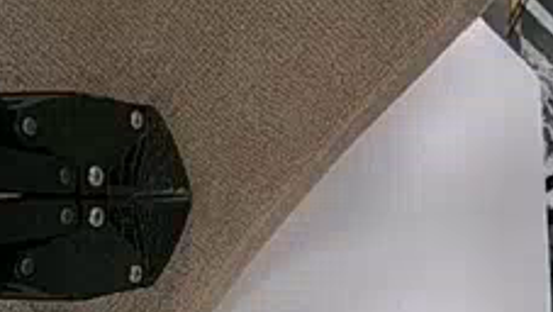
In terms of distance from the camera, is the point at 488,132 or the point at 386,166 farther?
the point at 488,132

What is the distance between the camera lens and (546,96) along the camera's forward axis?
3.444m

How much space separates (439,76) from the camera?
476 mm

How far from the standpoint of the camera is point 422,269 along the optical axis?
304 millimetres

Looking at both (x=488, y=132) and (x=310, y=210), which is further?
(x=488, y=132)

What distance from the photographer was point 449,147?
1.335 feet

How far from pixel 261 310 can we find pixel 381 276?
81mm

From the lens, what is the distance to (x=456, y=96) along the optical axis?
47.2cm

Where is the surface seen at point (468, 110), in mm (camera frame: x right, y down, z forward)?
(176, -42, 467)

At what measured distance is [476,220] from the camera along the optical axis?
365mm

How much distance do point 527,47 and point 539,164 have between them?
3850mm

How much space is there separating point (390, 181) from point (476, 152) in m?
0.130

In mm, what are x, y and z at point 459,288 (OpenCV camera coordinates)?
(112, 82, 309)

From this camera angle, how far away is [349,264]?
277 mm

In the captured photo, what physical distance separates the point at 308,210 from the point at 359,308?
0.059 meters

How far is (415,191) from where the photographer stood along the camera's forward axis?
34.7cm

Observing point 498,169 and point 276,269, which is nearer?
point 276,269

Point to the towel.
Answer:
(269, 37)
